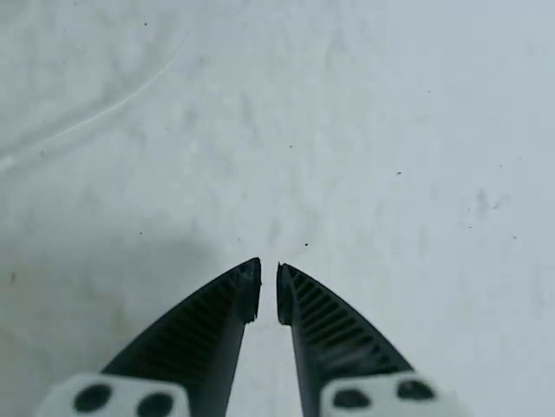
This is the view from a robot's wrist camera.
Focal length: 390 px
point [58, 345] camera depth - 14.4 cm
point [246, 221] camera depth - 17.8 cm
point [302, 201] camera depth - 18.9 cm
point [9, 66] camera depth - 14.9 cm
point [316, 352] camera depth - 9.1 cm
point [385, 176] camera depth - 20.8 cm
